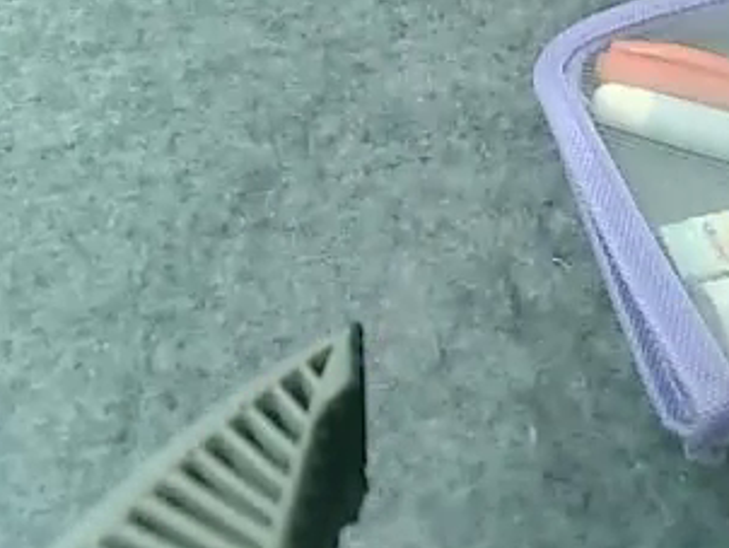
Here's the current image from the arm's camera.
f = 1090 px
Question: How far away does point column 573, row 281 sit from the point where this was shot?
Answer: 25.9 centimetres.

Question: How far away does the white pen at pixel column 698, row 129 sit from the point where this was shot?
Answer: 27.2 centimetres.

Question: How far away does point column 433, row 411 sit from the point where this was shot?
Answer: 24.7 centimetres.

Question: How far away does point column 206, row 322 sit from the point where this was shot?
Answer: 26.2 centimetres.

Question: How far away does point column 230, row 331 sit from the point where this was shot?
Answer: 26.0 centimetres.

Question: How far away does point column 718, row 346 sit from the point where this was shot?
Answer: 21.4 centimetres.

